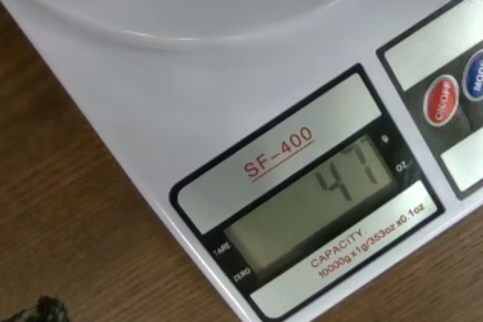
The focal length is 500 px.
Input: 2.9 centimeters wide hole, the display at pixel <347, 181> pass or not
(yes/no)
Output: Yes
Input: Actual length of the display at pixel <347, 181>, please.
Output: 5.2 centimeters
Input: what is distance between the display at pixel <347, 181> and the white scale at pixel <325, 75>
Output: 3.3 centimeters
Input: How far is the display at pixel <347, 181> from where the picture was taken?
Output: 15.3 centimeters
